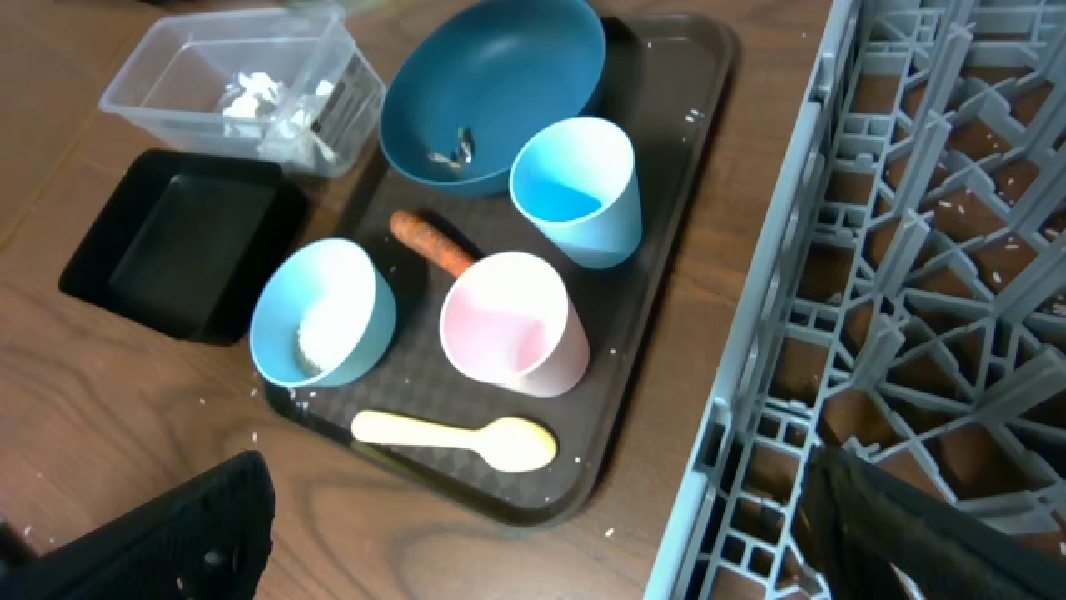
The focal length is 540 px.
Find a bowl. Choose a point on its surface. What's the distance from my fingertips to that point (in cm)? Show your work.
Where the fingertips would meet: pixel (526, 496), depth: about 9.5 cm
Bowl: pixel (327, 274), depth: about 44.3 cm
Ahead = object depth - fingertip depth = 44.3 - 9.5 = 34.8 cm
Right of the fingertips: about -16.4 cm
Down from the fingertips: about -5.4 cm
Distance = sqrt(ahead^2 + right^2 + down^2) = sqrt(34.8^2 + (-16.4)^2 + (-5.4)^2) = 38.8 cm
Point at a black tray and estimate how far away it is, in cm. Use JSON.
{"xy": [672, 50], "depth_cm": 43.7}
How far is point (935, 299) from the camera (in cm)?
28.3
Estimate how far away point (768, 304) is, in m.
0.264
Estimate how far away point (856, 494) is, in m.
0.081
